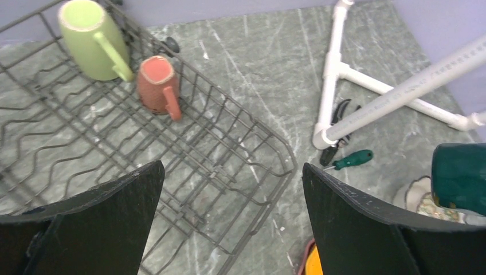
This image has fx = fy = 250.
1. Is the horizontal gap from the pale green mug @ (x=91, y=34) to the left edge bigger than half the image width? Answer in JSON.
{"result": "no"}
2. If you cut the picture in two and binned the half without the pale green mug @ (x=91, y=34), which half, left or right, did you bin? Answer in JSON.
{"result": "right"}
